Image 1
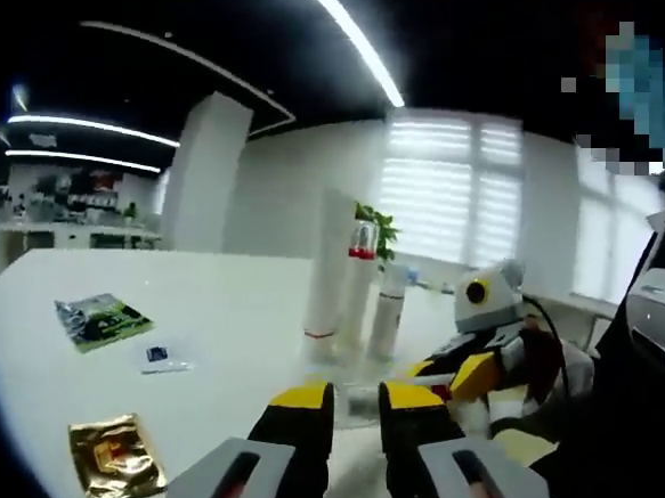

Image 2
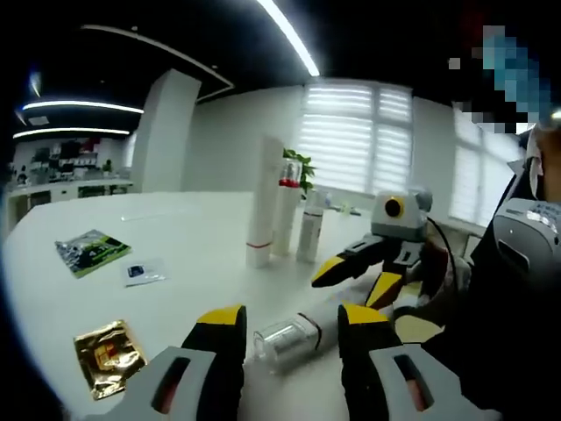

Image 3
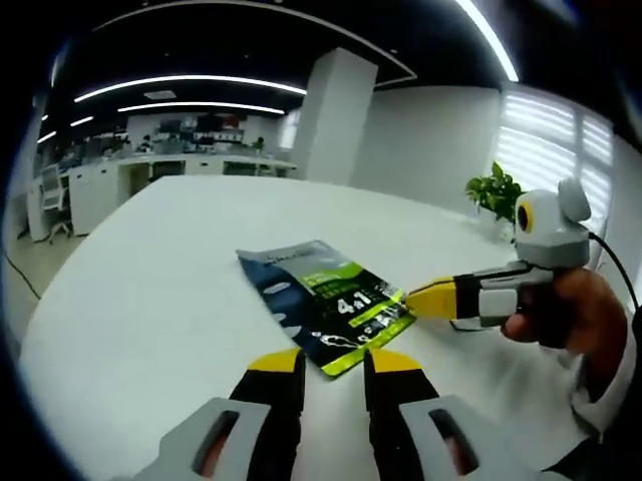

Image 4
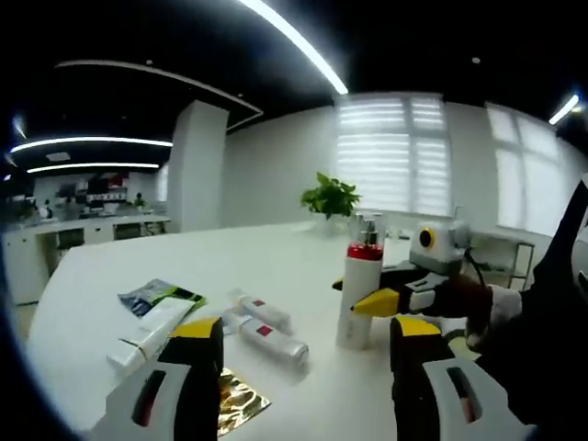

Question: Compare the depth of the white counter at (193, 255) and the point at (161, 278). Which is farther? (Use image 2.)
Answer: the white counter at (193, 255)

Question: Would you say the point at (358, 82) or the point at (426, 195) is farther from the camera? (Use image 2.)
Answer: the point at (358, 82)

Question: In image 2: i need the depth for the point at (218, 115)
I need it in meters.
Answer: 3.03 metres

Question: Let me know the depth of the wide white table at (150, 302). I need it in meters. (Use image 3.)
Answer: 0.12 metres

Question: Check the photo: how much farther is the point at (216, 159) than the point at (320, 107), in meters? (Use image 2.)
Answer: 0.73 metres

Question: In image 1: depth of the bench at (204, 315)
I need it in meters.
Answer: 0.32 metres

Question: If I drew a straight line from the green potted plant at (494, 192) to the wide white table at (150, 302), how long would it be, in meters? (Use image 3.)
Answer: 1.15 metres

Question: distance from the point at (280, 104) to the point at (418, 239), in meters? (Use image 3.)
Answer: 5.56 metres

